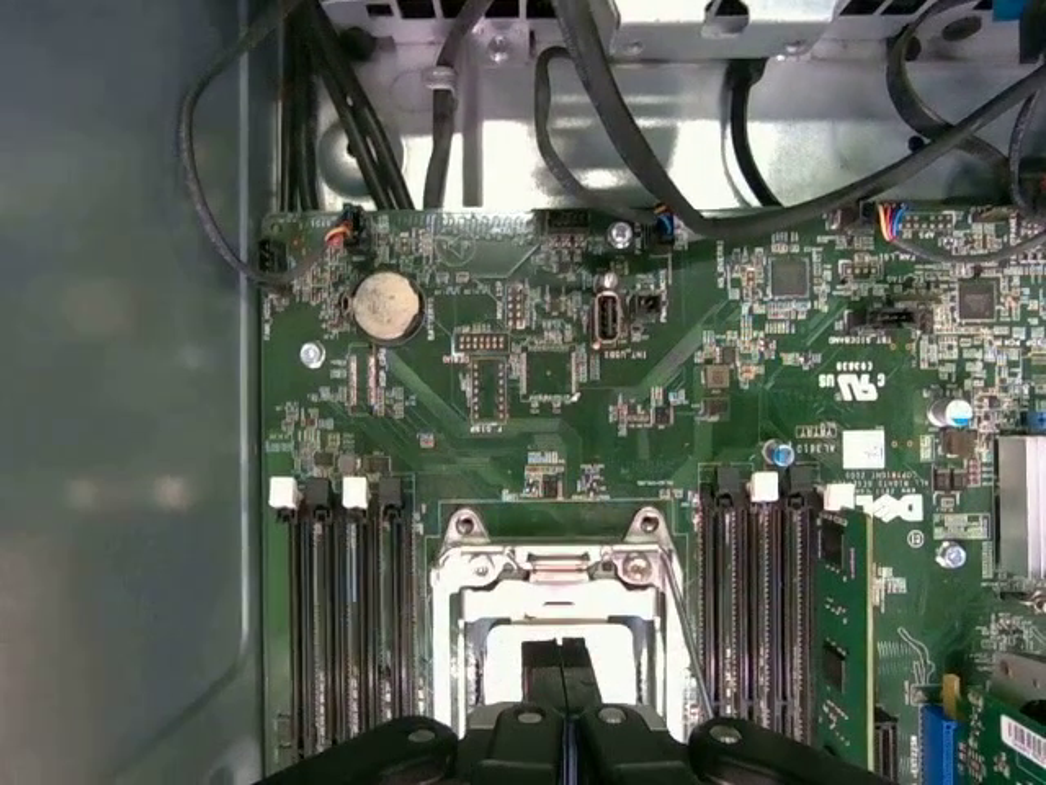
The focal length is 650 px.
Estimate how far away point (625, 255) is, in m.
0.198
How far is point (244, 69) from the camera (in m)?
0.191
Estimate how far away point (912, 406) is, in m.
0.197
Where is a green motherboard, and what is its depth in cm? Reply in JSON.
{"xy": [804, 393], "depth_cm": 19.8}
